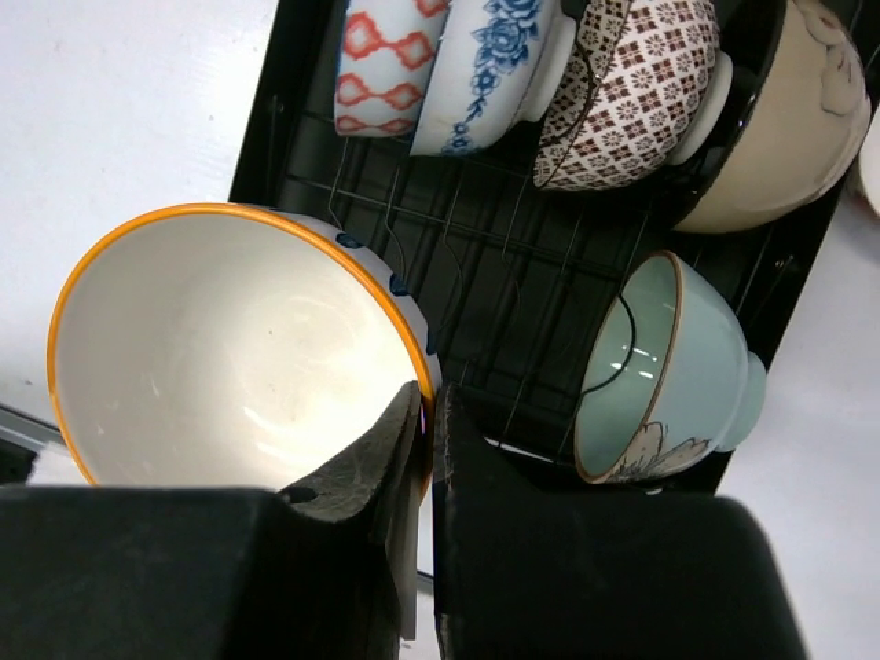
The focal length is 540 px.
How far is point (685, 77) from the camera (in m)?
0.21
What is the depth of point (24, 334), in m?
0.41
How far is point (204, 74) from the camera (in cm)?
36.8
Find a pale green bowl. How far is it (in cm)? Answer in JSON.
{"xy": [674, 373], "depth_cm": 21.5}
